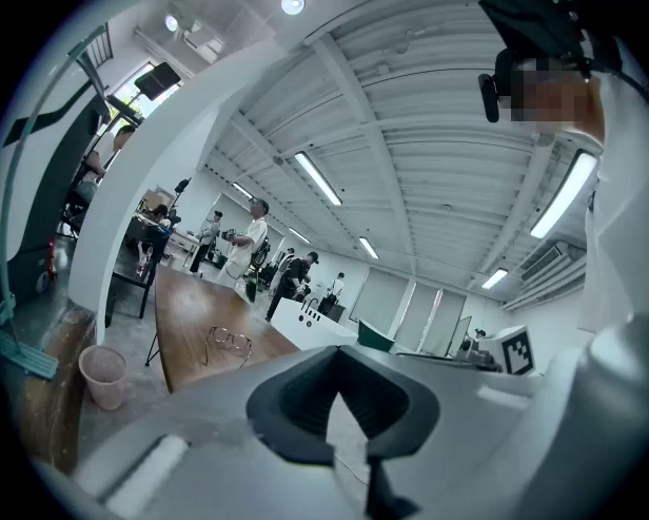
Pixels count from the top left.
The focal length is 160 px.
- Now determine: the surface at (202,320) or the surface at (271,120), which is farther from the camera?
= surface at (271,120)
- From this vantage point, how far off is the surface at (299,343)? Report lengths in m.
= 2.40
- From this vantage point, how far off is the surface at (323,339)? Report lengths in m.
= 2.24
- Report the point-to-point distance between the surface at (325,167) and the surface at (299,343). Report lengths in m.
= 3.01
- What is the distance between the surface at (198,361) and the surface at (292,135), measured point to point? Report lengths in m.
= 2.88
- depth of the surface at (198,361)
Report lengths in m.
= 0.34
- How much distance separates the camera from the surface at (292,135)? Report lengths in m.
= 2.14
